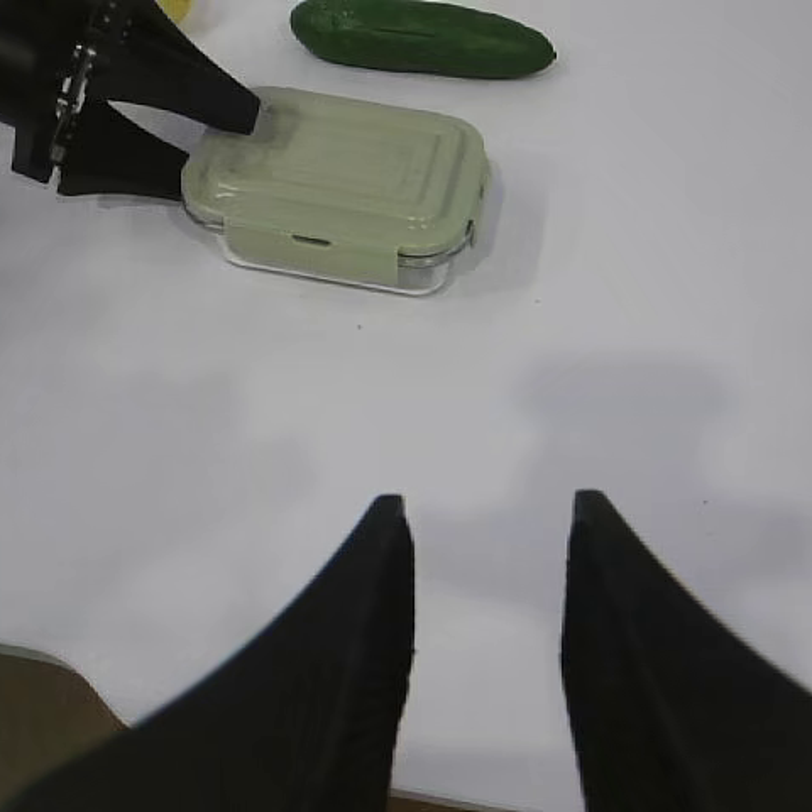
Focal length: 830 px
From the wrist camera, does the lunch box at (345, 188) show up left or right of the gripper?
left
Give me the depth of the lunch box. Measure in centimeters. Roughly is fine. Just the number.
42
